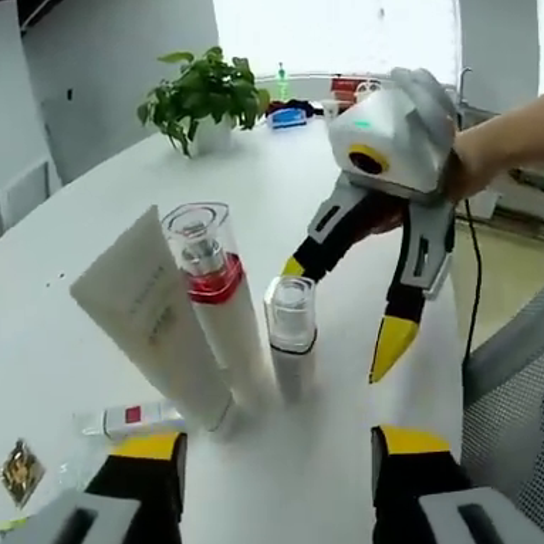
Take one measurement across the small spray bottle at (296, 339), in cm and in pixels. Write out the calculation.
True size ≈ 3.0 cm
Opposite edges: (268, 340), (315, 339)
Size in the image = √((315 − 268)² + (340 − 339)²) = 47 px
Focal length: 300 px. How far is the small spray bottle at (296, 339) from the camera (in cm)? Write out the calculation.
Distance from the camera = focal length × true size / size in the image = 300 × 3.0 / 47 = 19.1 cm
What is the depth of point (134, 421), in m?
0.217
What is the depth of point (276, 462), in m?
0.212
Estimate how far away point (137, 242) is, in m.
0.121
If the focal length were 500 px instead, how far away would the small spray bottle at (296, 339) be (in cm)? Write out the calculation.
Distance from the camera = focal length × true size / size in the image = 500 × 3.0 / 47 = 31.9 cm
